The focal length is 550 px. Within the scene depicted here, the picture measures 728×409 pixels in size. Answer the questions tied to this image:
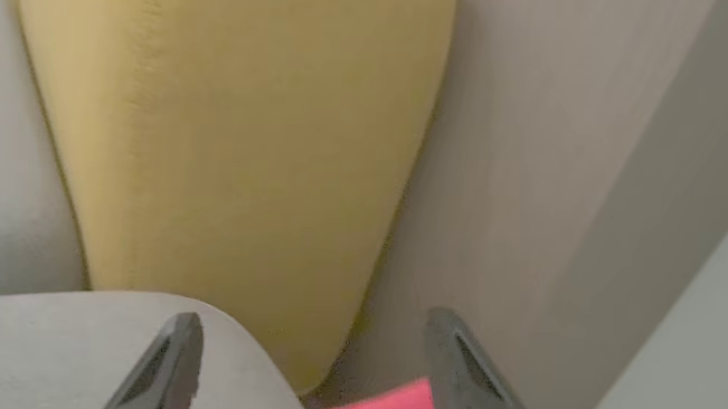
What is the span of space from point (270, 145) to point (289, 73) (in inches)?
2.40

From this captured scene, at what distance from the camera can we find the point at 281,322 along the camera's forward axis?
0.59 metres

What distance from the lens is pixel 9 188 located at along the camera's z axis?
509 millimetres

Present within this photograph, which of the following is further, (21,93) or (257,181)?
(21,93)

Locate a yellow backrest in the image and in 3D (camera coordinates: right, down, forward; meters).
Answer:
(227, 62), at (-0.103, -0.106, 0.424)

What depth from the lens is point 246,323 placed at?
22.00 inches

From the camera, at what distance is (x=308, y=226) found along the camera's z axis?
1.767 ft

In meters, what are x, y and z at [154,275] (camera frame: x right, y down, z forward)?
(-0.190, 0.063, 0.482)

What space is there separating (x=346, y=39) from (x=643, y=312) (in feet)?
1.24

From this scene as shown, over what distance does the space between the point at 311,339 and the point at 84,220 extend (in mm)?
282

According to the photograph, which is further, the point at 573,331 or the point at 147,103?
the point at 573,331

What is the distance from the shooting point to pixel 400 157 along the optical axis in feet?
1.83

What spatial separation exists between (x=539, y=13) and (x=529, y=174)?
13.2 cm

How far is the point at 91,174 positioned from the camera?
0.49 metres

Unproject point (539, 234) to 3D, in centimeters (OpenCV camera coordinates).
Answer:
(15.1, 2.7, 49.9)

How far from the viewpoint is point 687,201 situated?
0.49m

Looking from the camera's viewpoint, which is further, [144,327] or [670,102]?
[670,102]

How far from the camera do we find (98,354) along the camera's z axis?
33.1 cm
